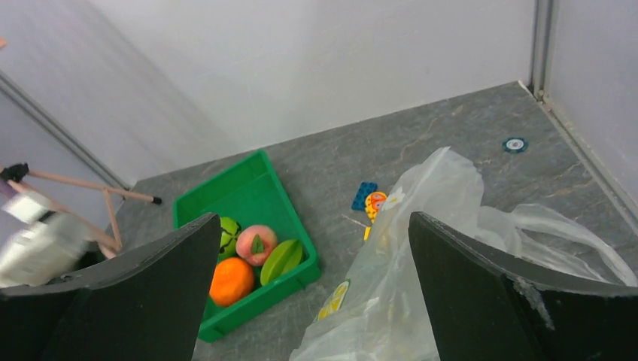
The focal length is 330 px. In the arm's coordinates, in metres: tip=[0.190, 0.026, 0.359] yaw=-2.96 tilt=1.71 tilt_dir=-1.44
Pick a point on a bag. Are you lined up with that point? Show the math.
Bag: pixel (371, 325)
Going straight down, the gripper lands: below the picture
Offset right in the picture ≈ -0.026 m
Offset up in the picture ≈ 0.041 m
Picture right, in the arm's axes = (cos(yaw), sin(yaw)) = (cos(-2.96), sin(-2.96)) = (-0.984, -0.181)
Picture up, in the arm's axes = (-sin(yaw), cos(yaw)) = (0.181, -0.984)
Move = offset right * picture right + offset up * picture up = -0.026 * (-0.984, -0.181) + 0.041 * (0.181, -0.984) = (0.033, -0.036) m
Target = tip + move = (0.190, 0.026) + (0.033, -0.036) = (0.223, -0.010) m
Length of the move = sqrt(0.033^2 + (-0.036)^2) = 0.049 m
Lined up (within 0.02 m)? 0.049 >= 0.02, so no
